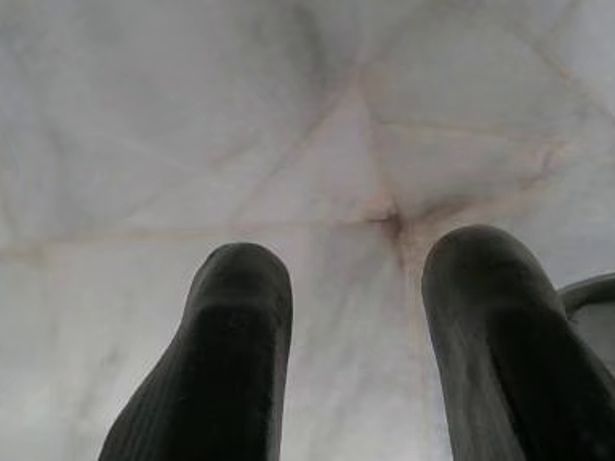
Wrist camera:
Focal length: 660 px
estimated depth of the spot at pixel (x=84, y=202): 26.3 in
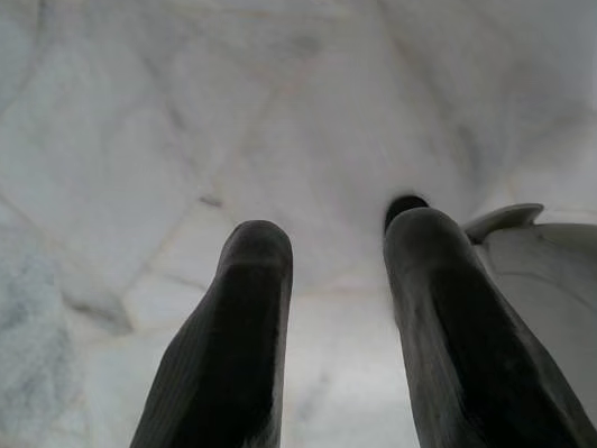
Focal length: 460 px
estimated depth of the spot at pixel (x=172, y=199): 26.3 in
